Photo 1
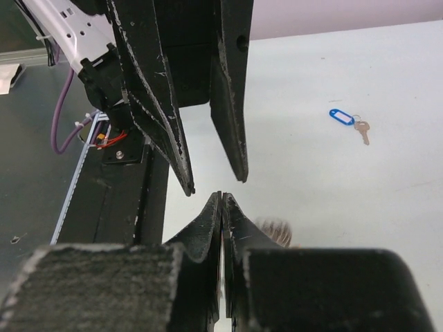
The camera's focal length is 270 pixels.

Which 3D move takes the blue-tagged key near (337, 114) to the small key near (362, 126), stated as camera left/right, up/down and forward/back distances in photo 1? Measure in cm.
Right 3.6 centimeters, down 2.4 centimeters, back 2.0 centimeters
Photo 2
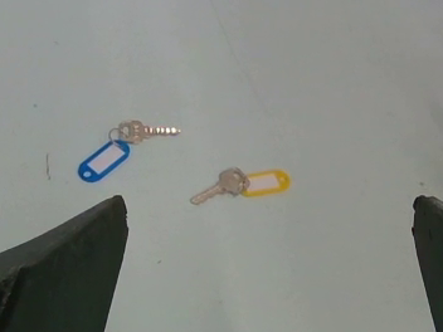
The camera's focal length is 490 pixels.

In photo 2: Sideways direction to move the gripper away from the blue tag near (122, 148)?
Right
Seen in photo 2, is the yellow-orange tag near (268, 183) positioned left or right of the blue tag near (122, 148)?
Right
